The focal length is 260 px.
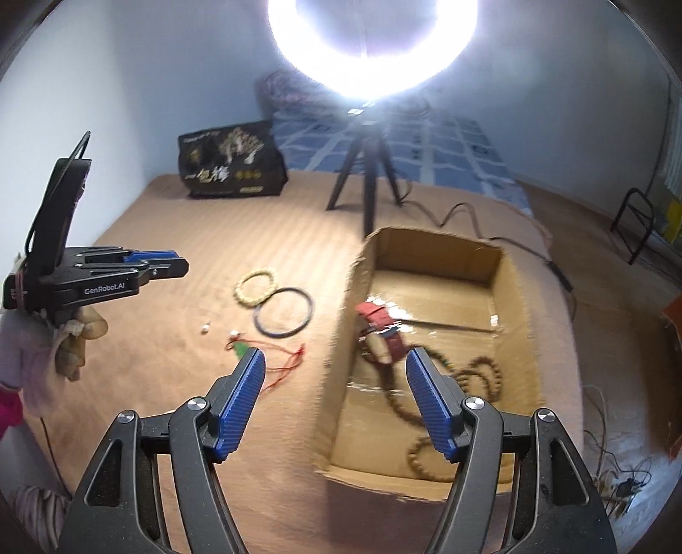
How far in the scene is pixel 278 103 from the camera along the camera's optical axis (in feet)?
3.086

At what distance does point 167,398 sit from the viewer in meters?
0.227

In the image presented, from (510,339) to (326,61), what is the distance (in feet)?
1.287

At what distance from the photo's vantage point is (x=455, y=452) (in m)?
0.060

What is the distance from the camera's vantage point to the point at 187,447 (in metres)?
0.053

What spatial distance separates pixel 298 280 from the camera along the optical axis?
336 millimetres

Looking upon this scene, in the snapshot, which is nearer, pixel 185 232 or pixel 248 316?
pixel 248 316

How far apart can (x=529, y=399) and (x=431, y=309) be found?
0.498 feet

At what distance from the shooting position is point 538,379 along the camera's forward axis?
16.0 cm

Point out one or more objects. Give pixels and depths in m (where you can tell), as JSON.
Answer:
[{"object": "dark ring bangle", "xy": [282, 313]}, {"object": "tripod", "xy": [367, 170], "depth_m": 0.336}, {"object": "cardboard box", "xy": [430, 243], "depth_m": 0.296}, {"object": "red cord", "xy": [281, 362]}, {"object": "pale bead bracelet", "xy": [255, 287]}, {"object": "black printed bag", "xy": [232, 160], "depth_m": 0.449}]

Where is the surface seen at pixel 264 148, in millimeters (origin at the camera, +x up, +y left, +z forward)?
(252, 132, 431)

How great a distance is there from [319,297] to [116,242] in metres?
0.506

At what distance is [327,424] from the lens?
0.598ft

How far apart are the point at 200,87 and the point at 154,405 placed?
3.122ft

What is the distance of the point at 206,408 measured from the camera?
70 millimetres

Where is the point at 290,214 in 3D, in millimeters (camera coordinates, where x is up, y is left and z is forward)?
(120, 78, 442)

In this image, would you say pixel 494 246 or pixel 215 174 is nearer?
pixel 494 246
